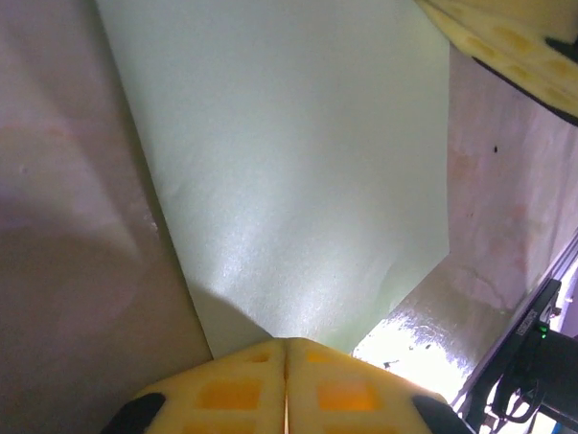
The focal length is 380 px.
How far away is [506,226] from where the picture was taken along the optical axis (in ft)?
0.702

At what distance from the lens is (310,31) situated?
0.072m

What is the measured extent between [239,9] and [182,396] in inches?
2.57

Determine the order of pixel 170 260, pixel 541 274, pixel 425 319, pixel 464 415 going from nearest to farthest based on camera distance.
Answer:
pixel 170 260 < pixel 425 319 < pixel 464 415 < pixel 541 274

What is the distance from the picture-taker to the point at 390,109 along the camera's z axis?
0.324ft

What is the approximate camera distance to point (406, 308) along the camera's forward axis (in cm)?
14.3

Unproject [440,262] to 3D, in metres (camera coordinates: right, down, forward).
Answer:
(0.062, 0.019, 0.155)

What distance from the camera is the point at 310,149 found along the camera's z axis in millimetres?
81

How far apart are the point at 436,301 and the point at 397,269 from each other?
0.050 meters

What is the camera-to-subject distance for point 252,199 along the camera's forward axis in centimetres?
7.3

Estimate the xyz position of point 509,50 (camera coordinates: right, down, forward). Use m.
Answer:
(0.049, -0.037, 0.084)

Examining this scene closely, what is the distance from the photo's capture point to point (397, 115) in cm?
10.2

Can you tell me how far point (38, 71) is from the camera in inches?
1.72

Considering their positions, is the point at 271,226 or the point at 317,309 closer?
the point at 271,226

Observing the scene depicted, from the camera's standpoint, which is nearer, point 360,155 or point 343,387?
point 343,387

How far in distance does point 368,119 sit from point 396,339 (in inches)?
3.54

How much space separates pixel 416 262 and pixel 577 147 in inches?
10.12

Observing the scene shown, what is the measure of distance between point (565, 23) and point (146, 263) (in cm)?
8.1

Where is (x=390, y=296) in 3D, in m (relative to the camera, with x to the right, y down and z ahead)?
(0.035, 0.027, 0.130)

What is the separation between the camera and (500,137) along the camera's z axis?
16.6 centimetres

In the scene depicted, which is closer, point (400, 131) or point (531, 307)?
point (400, 131)

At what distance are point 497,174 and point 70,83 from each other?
181 millimetres

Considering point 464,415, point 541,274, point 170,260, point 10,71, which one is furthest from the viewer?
point 541,274
